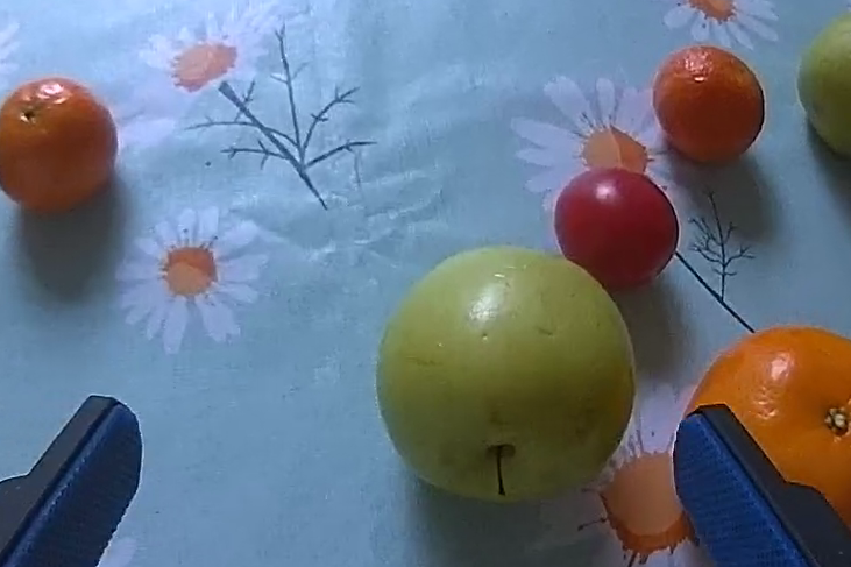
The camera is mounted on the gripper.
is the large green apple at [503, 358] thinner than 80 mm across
yes
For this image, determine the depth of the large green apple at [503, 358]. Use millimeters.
129 mm
